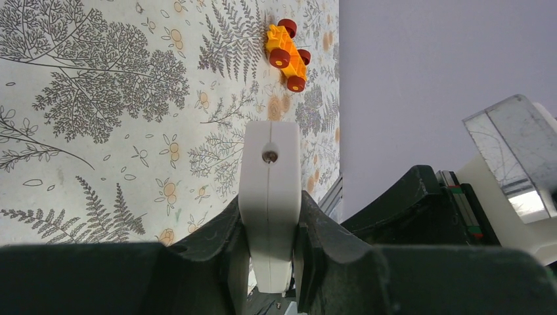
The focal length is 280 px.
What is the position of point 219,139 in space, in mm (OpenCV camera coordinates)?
(-65, -23, 305)

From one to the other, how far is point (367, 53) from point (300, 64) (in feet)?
1.138

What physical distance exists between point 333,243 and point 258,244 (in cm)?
4.4

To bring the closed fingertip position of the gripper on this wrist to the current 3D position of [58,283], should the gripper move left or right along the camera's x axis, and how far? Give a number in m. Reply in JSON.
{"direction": "left", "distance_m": 0.023}

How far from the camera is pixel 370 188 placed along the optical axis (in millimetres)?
802

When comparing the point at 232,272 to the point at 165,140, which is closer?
the point at 232,272

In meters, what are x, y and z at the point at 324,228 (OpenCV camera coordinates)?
(0.015, 0.023, 0.094)

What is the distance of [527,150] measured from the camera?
0.102m

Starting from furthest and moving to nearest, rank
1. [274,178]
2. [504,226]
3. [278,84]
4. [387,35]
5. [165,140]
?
[387,35] → [278,84] → [165,140] → [504,226] → [274,178]

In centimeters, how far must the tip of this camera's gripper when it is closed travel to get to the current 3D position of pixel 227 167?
18.2

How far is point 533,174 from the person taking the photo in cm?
9.8

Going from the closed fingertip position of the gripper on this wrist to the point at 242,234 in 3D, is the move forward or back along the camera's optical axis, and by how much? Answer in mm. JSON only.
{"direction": "back", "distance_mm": 53}

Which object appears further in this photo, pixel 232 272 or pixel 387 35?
pixel 387 35

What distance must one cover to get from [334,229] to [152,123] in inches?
7.33

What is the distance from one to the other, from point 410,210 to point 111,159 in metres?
0.200

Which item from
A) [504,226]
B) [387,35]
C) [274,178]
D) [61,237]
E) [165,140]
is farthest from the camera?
[387,35]

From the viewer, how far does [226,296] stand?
7.1 cm

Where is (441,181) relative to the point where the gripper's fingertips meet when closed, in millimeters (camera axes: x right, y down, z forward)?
(96, -7, 13)

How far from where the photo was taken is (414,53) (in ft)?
2.150

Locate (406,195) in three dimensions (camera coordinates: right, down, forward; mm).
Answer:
(74, 20, 166)

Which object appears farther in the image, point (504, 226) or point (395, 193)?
point (395, 193)

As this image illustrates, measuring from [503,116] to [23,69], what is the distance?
0.231m

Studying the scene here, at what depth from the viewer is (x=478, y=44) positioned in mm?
599

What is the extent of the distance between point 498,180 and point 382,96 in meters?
0.655

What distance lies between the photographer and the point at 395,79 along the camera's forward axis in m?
0.689

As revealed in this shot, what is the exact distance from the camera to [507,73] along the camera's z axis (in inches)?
23.27

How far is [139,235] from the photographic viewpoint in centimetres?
22.3
